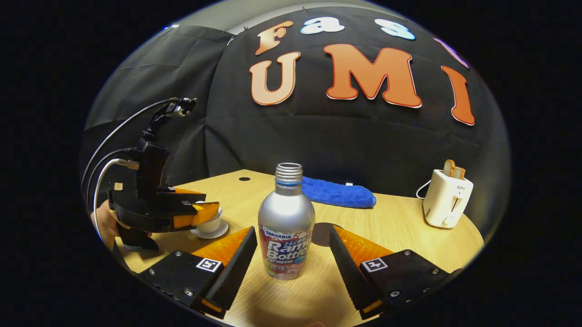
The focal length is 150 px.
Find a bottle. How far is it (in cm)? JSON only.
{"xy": [285, 211], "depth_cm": 13.1}
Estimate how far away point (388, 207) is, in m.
0.40
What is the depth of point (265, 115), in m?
0.63
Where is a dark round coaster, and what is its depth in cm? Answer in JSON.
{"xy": [320, 236], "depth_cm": 28.8}
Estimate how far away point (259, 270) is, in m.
0.19
